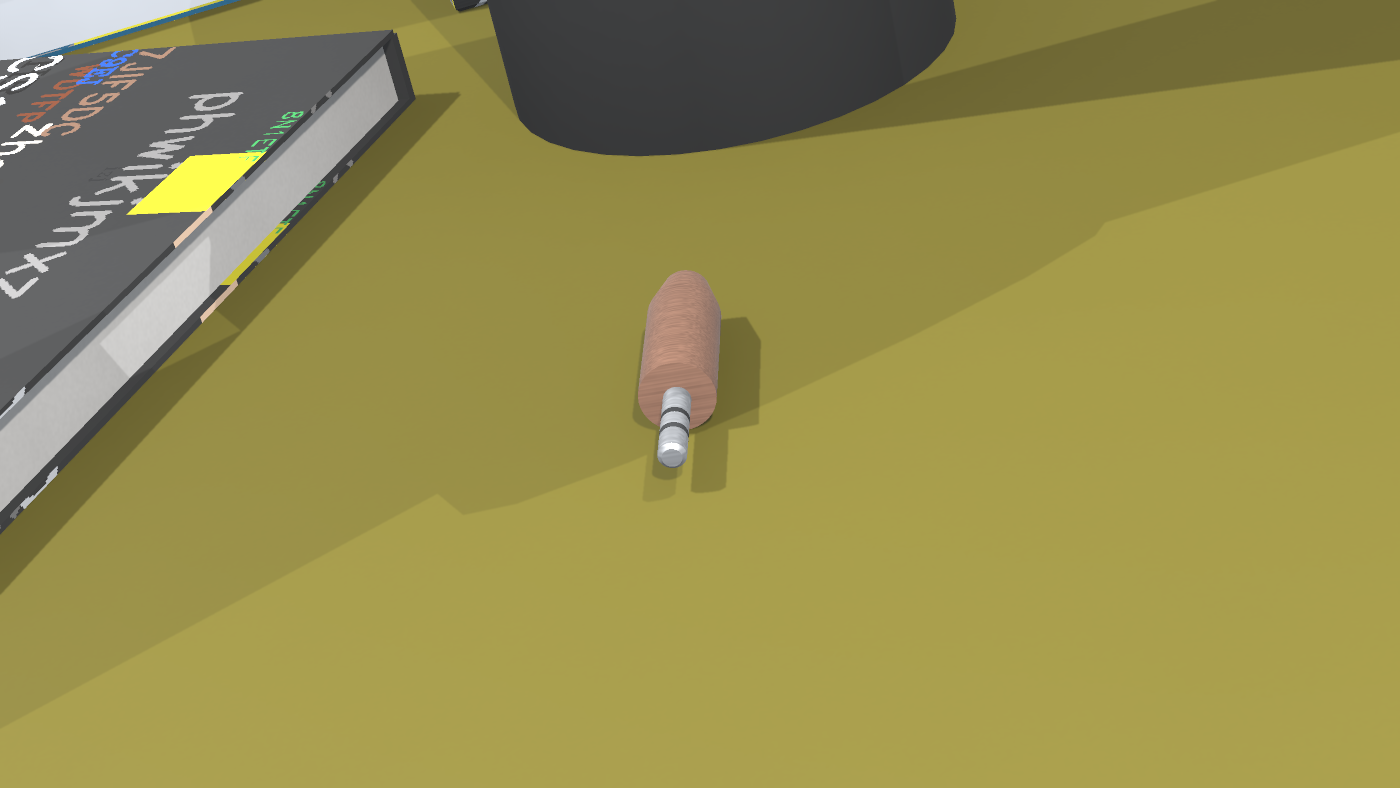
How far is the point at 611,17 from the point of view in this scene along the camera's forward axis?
341mm

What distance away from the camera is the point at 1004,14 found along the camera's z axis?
37.3 cm

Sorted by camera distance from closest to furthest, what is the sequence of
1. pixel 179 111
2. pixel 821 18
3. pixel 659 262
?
1. pixel 659 262
2. pixel 821 18
3. pixel 179 111

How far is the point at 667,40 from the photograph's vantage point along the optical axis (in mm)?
341

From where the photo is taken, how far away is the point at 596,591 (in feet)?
0.825

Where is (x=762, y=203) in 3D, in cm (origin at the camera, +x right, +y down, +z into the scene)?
(0.9, -2.8, 32.9)

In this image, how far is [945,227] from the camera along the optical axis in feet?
1.019

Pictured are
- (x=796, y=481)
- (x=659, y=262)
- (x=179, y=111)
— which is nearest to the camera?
(x=796, y=481)

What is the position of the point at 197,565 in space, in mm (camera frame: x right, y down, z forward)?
(-61, 21, 274)

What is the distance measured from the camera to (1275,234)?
29.0cm

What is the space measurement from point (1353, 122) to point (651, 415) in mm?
111

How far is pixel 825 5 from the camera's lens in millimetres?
342

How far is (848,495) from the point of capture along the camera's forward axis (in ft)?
0.845

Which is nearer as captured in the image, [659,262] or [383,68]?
[659,262]

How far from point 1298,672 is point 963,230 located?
0.108 m

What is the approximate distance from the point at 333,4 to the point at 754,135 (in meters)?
0.136

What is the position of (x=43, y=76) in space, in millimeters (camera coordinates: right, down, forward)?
(-118, -57, 404)

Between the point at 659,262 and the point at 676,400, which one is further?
the point at 659,262

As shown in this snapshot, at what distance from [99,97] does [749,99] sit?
119mm

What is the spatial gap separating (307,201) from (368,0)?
9.7 centimetres

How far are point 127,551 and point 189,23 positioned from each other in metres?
0.204

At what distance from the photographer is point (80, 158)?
36.4 cm

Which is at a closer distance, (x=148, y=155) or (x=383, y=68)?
(x=148, y=155)
